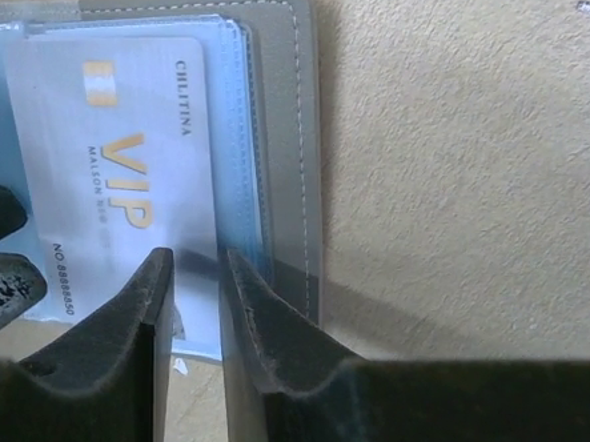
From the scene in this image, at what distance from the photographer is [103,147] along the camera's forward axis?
14.1 centimetres

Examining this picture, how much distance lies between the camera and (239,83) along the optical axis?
12.7 centimetres

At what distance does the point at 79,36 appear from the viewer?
0.429 ft

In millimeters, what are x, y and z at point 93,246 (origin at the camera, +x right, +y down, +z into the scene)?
(-56, 7, 155)

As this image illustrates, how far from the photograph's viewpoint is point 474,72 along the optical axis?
0.397 feet

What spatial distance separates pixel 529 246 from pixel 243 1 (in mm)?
80

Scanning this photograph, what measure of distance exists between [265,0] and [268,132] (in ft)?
0.095

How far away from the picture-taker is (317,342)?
0.088 m

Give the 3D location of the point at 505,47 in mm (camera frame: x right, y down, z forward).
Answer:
(40, -34, 117)

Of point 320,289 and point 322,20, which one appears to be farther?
point 320,289

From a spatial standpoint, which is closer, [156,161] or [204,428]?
[156,161]

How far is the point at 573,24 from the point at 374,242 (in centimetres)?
6.0

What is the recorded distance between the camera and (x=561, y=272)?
13.1cm

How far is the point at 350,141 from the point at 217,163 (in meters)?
0.031

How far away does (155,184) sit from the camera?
142mm

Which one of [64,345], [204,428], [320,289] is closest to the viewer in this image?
[64,345]

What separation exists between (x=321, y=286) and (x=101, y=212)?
6.1cm

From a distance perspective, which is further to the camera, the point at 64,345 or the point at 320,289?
the point at 320,289

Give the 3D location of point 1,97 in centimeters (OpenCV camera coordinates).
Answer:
(-8.0, -3.4, 14.7)

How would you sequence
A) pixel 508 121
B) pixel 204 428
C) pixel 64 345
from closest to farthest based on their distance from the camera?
pixel 64 345 < pixel 508 121 < pixel 204 428

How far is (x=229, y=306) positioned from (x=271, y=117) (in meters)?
0.045

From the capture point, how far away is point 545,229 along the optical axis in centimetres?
12.9

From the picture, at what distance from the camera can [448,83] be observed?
12.3 cm
